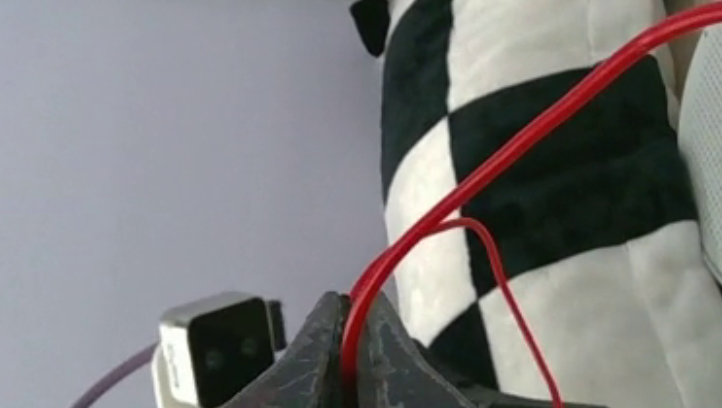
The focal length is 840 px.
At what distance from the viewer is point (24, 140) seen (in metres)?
0.85

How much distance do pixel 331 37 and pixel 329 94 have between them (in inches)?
2.63

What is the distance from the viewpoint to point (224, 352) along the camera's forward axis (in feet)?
1.15

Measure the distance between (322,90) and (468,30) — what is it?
1.045 ft

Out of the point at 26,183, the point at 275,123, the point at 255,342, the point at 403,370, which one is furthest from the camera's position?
the point at 275,123

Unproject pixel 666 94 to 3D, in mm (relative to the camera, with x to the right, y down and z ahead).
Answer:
(206, -74, 561)

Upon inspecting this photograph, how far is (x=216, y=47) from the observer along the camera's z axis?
3.009 feet

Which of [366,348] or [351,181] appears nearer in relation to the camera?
[366,348]

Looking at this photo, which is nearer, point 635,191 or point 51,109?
point 635,191

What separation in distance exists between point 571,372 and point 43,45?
0.65 m

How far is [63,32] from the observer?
0.88 metres

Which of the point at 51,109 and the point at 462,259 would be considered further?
the point at 51,109

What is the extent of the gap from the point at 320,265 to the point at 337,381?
797 mm

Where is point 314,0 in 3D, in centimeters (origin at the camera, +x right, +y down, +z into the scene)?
(-5.3, -23.1, 95.2)

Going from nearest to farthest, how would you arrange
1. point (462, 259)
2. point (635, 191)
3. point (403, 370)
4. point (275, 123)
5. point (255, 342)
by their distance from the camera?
point (403, 370), point (255, 342), point (635, 191), point (462, 259), point (275, 123)

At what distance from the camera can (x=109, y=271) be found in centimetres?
85.1

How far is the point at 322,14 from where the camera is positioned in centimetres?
95.2

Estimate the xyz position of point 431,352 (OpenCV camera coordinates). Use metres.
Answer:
(0.050, 0.105, 0.597)

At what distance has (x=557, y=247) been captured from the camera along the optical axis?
52.8 centimetres

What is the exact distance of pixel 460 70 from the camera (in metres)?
0.63

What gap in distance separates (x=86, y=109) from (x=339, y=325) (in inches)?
31.89

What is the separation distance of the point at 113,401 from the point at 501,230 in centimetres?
46.6

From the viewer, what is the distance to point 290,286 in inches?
34.95
